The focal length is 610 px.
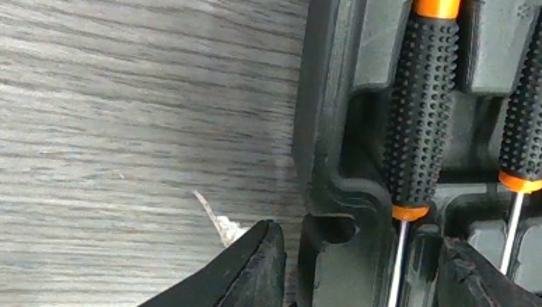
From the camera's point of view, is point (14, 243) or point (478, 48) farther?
point (14, 243)

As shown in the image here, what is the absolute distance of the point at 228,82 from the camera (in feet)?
0.47

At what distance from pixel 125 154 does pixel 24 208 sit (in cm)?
2.5

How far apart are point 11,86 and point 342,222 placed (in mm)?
75

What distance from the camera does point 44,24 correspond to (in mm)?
132

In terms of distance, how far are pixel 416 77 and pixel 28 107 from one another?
0.08 m

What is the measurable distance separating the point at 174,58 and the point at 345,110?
0.140ft

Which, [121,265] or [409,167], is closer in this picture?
[409,167]

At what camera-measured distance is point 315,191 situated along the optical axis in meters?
0.12

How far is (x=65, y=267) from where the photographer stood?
153 millimetres

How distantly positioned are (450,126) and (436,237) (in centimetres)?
2.6

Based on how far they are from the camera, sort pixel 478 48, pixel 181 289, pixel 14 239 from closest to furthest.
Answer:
pixel 181 289
pixel 478 48
pixel 14 239

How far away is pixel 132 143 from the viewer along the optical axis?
0.474 feet

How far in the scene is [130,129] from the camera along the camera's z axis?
143mm

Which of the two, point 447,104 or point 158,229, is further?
point 158,229

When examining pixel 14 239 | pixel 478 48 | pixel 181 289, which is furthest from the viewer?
pixel 14 239

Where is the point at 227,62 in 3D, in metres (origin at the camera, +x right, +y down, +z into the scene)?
(-0.009, -0.021, 0.142)

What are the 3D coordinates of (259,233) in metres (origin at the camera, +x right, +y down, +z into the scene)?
(-0.002, 0.018, 0.135)

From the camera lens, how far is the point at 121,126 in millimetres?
143

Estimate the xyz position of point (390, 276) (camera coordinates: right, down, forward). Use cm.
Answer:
(2.9, 2.9, 14.1)

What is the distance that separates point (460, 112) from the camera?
5.36 inches

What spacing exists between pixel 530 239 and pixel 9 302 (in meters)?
0.13

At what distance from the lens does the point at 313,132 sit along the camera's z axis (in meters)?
0.12
